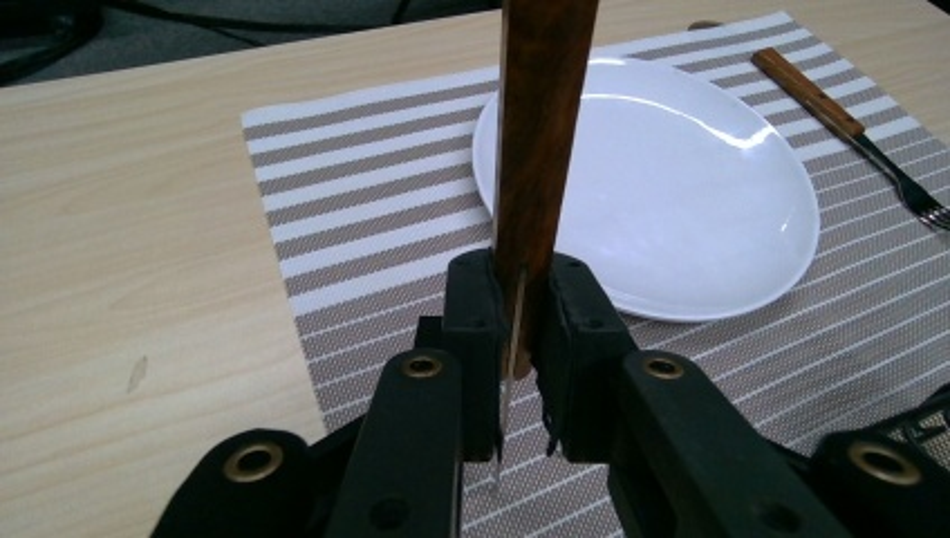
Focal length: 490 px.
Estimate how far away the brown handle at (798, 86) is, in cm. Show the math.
True span ≈ 9.4 cm
Edges: (759, 52), (856, 135)
Span in the image = √((856 − 759)² + (135 − 52)²) = 128 px
Depth = focal length × true span ÷ span in the image = 490 × 9.4 ÷ 128 = 36.0 cm
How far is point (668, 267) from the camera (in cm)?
25.9
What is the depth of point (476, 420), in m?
0.078
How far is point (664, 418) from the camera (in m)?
0.061
